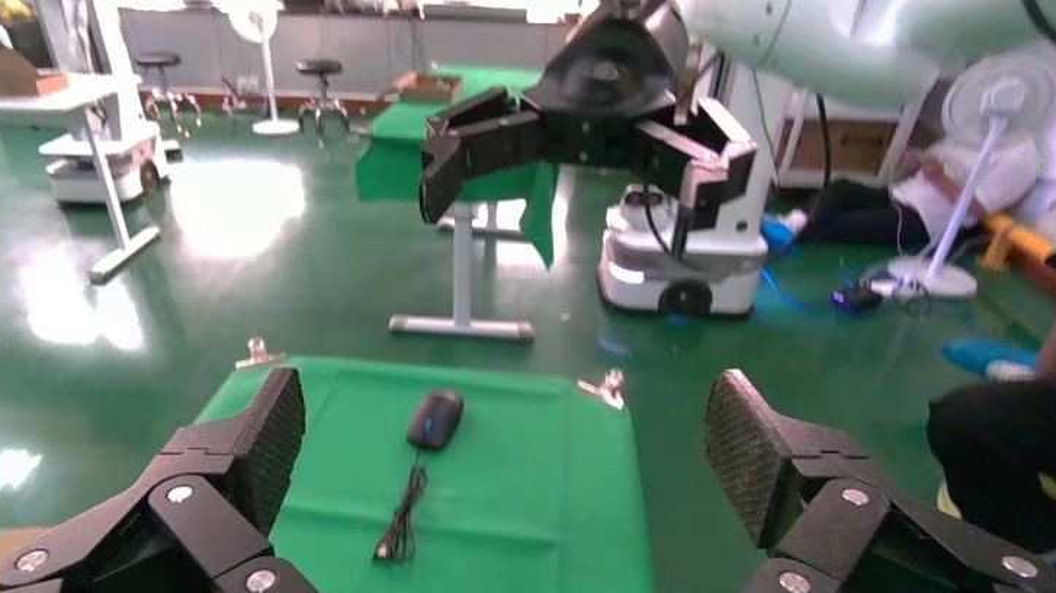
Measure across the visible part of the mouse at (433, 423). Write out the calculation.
Actual size: about 8.9 cm
Opposite edges: (423, 449), (448, 390)
Apparent size = sqrt((448 - 423)^2 + (449 - 390)^2) = 64 px
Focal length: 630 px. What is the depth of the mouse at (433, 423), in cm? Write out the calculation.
Distance = focal length * actual size / apparent size = 630 * 8.9 / 64 = 87.6 cm
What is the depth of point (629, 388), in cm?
210.0
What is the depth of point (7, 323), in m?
2.380
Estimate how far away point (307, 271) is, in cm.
278.0
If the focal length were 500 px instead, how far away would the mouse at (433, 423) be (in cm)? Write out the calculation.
Distance = focal length * actual size / apparent size = 500 * 8.9 / 64 = 69.5 cm
